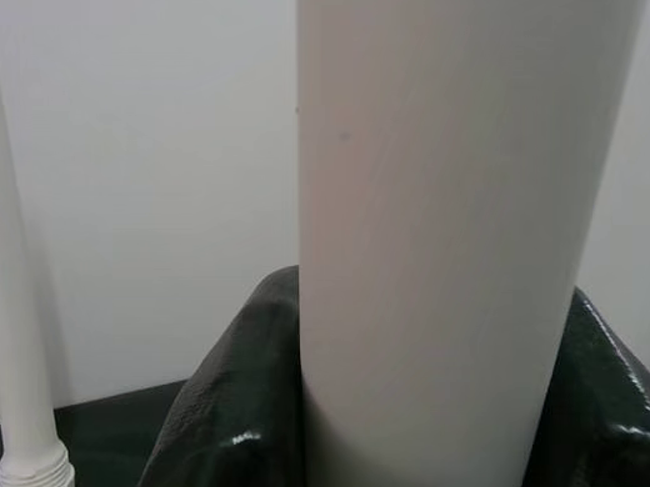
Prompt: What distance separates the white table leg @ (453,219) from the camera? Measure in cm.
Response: About 5.1 cm from the camera.

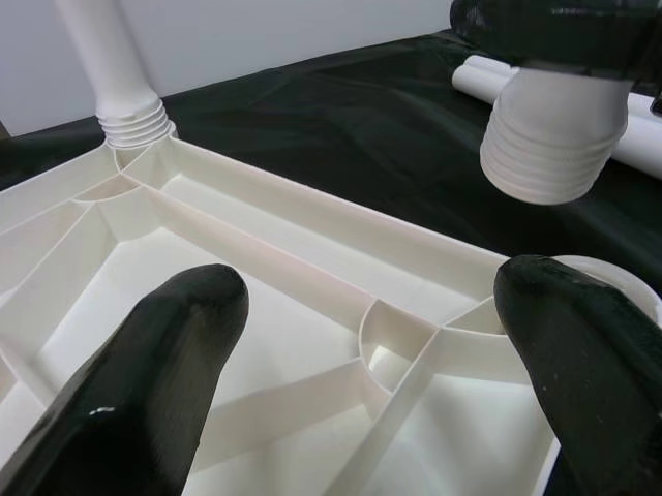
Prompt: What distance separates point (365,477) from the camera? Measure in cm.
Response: About 15.1 cm from the camera.

